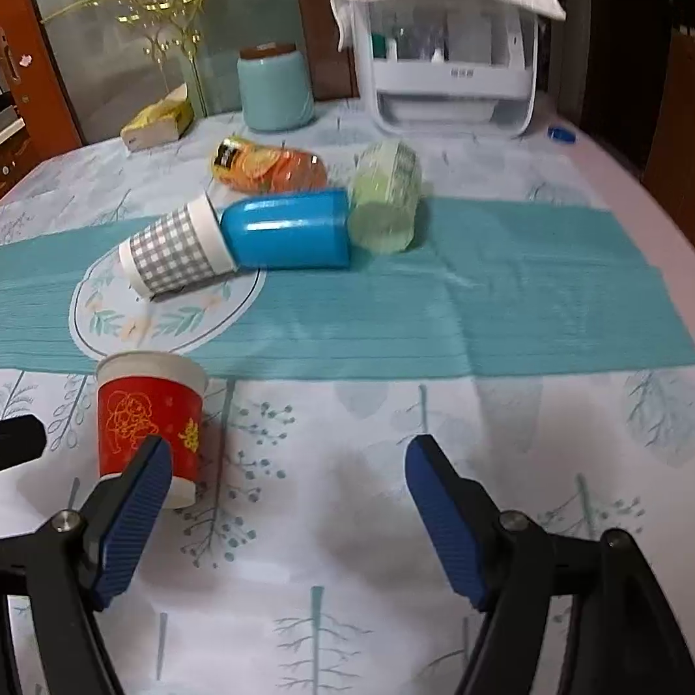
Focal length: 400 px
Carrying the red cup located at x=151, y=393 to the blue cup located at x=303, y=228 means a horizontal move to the right in the frame.
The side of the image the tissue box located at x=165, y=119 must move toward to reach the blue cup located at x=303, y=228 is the right.
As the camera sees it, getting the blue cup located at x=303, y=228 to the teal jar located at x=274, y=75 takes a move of 3.2cm left, 29.4cm up and 19.8cm forward.
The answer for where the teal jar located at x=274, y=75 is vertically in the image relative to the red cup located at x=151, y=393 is up.
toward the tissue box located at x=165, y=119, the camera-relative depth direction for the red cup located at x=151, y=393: farther
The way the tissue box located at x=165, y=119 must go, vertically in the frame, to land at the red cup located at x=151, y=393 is down.
